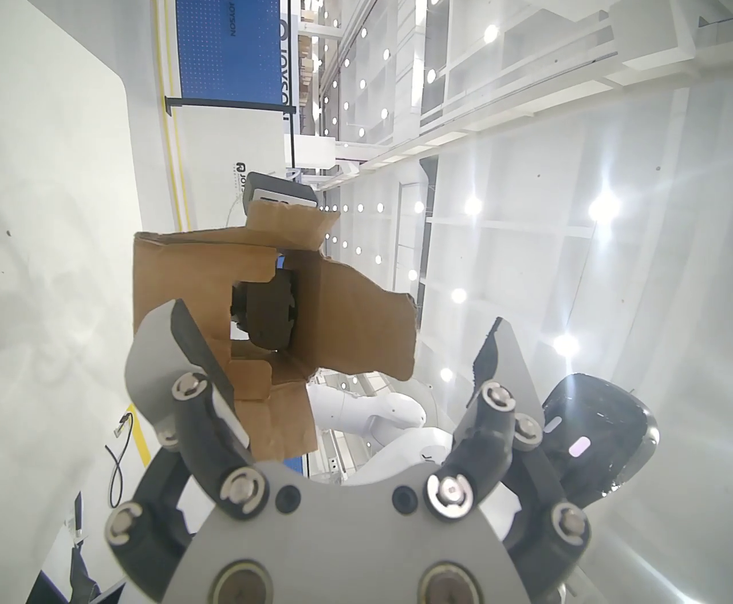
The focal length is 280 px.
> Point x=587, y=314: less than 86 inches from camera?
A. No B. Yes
A
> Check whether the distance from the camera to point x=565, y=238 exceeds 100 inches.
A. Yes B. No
A
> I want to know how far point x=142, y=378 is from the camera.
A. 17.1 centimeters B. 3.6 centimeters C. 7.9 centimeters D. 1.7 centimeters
C
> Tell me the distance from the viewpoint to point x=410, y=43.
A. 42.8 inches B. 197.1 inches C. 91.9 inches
B
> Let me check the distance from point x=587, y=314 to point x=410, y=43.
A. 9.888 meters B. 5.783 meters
B
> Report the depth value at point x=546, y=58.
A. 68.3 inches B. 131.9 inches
B
